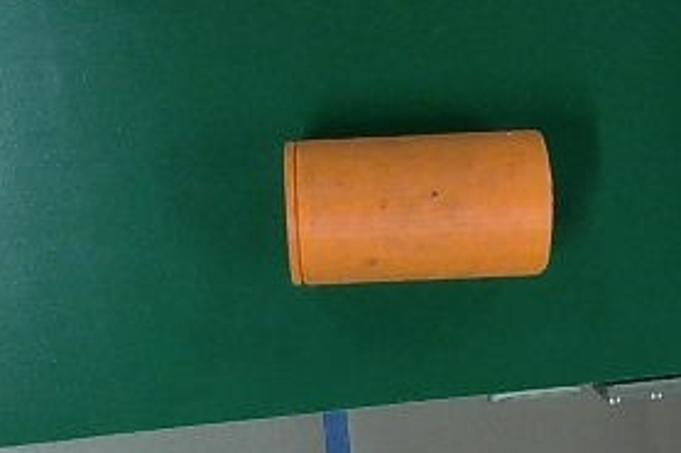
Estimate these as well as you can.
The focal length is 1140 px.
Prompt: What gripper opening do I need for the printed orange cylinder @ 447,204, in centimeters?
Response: 4.4 centimeters

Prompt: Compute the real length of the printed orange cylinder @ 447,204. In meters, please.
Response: 0.080 meters

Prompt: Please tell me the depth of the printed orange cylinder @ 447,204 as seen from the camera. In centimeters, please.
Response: 34.6 centimeters

